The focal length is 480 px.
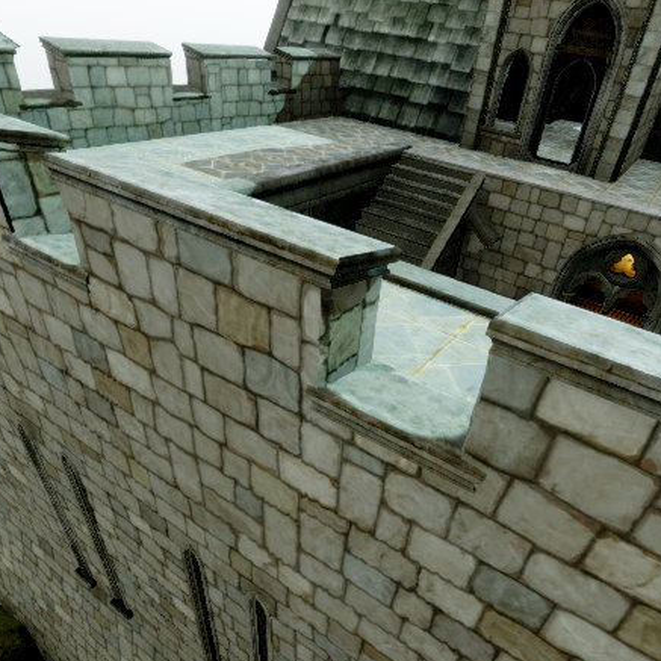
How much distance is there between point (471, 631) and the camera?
293 centimetres

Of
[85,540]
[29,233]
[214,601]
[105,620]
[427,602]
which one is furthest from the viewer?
[105,620]

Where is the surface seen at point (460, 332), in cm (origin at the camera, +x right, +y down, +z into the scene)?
(149, 4, 539)

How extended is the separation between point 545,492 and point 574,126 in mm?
22542

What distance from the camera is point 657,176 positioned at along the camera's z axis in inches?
533

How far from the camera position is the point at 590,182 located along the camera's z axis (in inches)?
479

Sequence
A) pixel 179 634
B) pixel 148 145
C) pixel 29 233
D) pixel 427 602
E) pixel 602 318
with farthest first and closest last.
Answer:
pixel 148 145
pixel 179 634
pixel 29 233
pixel 427 602
pixel 602 318

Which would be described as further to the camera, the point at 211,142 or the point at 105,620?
the point at 211,142

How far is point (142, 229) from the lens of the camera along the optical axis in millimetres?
3267

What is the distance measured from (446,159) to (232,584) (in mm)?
11295

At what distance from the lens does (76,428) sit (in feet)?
18.4

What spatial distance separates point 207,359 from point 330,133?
1226 cm

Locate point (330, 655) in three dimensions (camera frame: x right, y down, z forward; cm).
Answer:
(0, 309, 430)

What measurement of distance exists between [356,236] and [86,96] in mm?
9748

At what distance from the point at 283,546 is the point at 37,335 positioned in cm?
321

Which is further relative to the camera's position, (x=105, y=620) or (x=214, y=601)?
(x=105, y=620)

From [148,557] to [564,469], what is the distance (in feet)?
18.9

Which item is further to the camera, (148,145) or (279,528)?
(148,145)

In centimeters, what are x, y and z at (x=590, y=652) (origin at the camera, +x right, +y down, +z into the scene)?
(144, 178, 237)

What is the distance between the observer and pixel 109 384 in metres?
4.58

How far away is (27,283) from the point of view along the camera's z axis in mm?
4662

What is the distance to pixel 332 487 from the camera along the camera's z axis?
3.19 m

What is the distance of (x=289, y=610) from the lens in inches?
174
